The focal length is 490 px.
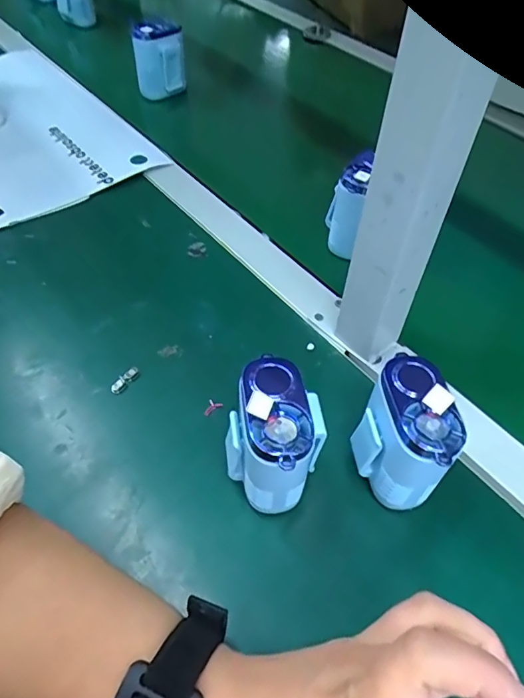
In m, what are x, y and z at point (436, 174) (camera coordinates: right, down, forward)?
(0.097, -0.097, 0.272)

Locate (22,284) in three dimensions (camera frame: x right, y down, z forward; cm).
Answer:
(-21.5, -5.8, 44.2)

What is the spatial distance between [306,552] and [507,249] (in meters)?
0.36

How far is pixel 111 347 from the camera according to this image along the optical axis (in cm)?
39.8

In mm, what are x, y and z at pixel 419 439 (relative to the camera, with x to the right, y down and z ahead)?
(87, 50, 271)

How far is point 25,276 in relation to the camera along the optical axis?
44.8 cm

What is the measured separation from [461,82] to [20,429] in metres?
0.34

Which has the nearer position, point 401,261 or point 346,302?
point 401,261

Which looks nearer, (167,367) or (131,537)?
(131,537)

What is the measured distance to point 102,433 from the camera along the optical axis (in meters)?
0.35

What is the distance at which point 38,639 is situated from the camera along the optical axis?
22.0cm

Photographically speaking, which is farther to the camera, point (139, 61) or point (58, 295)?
point (139, 61)

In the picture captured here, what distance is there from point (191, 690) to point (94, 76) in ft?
3.19

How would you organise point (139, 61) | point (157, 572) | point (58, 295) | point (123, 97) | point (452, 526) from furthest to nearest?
point (123, 97) → point (139, 61) → point (58, 295) → point (452, 526) → point (157, 572)

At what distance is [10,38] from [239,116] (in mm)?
683

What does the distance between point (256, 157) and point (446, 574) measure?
4.404 ft

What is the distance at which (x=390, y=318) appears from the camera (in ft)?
1.20

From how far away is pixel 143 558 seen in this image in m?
0.30

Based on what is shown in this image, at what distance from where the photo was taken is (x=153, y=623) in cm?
22.4

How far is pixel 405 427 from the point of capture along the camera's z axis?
0.27m

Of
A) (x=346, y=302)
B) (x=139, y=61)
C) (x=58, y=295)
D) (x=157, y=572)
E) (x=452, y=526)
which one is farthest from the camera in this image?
(x=139, y=61)

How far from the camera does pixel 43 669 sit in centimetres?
21.5

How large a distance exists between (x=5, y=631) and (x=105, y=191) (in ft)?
1.43
